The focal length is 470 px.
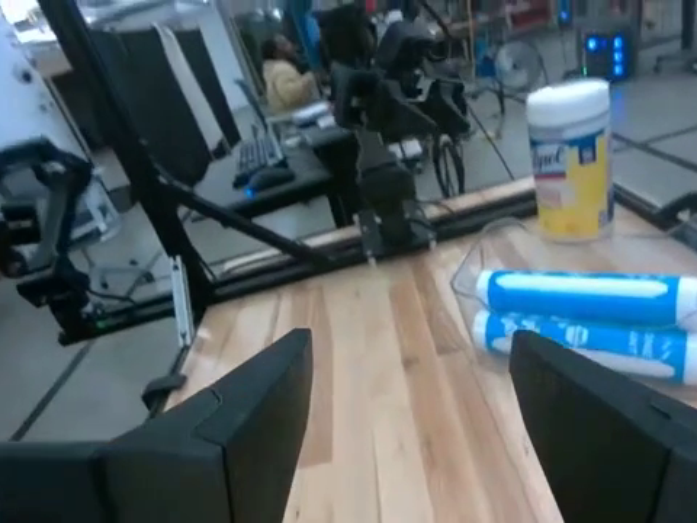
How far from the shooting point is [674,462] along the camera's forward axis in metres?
0.055

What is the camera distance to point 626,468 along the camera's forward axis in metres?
0.064

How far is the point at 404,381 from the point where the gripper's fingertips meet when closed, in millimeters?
455

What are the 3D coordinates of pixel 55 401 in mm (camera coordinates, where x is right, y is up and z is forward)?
(-1461, -702, 2394)

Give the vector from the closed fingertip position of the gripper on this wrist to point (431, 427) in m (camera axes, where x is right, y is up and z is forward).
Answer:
(0.070, -0.149, 0.364)

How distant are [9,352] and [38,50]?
2.546m

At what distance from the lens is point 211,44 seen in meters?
4.465

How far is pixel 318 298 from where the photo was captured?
77.4 cm

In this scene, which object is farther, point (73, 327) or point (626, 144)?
point (626, 144)

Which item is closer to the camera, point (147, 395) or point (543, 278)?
point (543, 278)

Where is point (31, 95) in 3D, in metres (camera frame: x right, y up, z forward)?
(-2.593, 1.360, 3.938)

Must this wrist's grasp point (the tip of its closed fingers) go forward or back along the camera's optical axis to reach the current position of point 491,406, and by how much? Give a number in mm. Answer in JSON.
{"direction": "forward", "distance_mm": 366}

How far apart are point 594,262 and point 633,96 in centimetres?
456.0

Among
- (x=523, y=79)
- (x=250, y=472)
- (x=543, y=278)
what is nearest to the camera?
(x=250, y=472)

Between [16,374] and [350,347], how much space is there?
2915 millimetres

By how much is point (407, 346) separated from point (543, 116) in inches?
14.26

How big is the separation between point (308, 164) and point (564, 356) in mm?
1220

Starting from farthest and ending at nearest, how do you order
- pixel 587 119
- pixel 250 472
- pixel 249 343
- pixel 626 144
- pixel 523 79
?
pixel 523 79, pixel 626 144, pixel 249 343, pixel 587 119, pixel 250 472

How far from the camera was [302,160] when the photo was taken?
1306 mm

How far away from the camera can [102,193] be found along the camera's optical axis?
3.882 meters

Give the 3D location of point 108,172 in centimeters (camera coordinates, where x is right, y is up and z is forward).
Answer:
(-224.4, 83.4, 448.7)

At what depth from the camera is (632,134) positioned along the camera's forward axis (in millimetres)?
3543

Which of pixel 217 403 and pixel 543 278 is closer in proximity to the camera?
pixel 217 403

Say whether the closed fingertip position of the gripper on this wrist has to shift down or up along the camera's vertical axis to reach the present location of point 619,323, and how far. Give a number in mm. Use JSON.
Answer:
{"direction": "down", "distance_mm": 41}

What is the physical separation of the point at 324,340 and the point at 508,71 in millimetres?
4830

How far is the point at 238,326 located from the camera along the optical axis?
77.0cm

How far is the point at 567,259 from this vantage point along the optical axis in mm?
662
